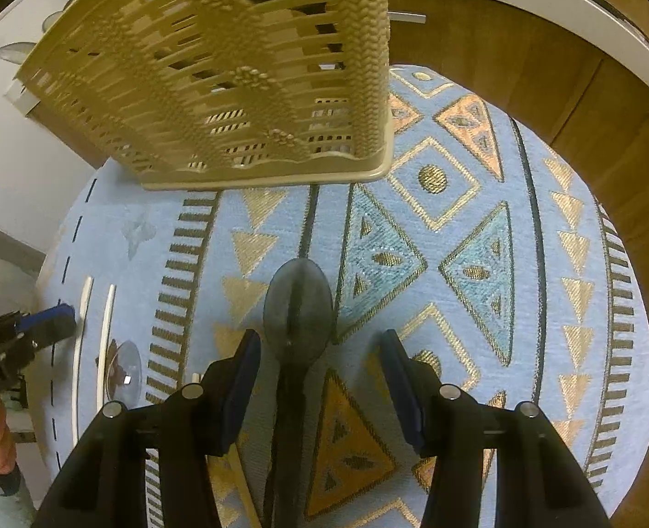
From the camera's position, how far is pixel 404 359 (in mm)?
97

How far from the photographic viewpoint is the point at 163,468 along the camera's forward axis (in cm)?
4.6

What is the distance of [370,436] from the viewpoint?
116mm

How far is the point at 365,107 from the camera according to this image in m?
0.10

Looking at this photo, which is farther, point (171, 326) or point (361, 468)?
point (171, 326)

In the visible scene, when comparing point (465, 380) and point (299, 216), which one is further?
point (299, 216)

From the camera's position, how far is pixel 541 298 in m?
0.12

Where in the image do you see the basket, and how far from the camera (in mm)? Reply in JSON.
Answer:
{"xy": [232, 85], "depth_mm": 91}

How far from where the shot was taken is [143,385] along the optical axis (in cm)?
14.1

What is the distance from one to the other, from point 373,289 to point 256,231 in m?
0.07

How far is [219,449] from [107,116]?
0.16 meters

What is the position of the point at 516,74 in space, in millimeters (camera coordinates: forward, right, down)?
(221, 228, -227)

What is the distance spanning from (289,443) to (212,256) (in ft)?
0.36

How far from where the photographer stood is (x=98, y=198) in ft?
0.65

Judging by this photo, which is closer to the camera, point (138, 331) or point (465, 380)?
point (465, 380)

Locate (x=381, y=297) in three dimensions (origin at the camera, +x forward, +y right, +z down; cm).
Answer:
(13.4, 2.8, 1.6)

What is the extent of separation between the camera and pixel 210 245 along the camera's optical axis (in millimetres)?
159

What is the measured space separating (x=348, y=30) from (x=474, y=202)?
0.366 feet

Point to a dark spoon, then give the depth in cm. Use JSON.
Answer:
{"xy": [298, 311], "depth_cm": 13.6}
